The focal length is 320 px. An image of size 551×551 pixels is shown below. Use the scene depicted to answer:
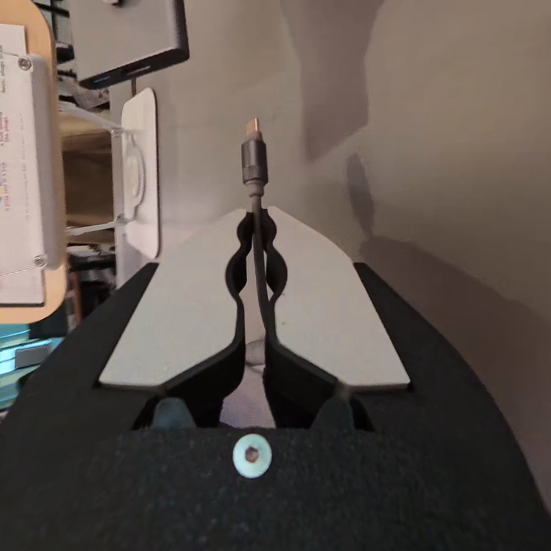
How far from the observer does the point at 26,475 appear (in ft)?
0.17

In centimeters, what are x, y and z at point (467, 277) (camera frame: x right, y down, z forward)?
(7.5, -0.1, 13.0)

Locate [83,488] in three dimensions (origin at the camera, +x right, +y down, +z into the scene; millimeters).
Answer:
(-28, 30, 48)

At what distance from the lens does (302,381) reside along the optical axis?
0.07 metres

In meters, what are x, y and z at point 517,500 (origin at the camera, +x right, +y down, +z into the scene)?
(0.036, 0.033, 0.055)

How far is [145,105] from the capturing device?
382 mm

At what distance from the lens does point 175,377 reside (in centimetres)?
6.6

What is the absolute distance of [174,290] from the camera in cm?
8.5

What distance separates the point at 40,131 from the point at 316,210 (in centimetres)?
28.9

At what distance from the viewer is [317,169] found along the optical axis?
0.590 feet

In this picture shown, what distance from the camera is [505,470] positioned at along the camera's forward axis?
58 millimetres

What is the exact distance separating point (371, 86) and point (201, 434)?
15.9cm

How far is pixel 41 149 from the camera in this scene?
0.28 metres

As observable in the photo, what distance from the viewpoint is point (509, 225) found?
4.58 inches

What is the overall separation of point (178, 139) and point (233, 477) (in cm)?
34.3
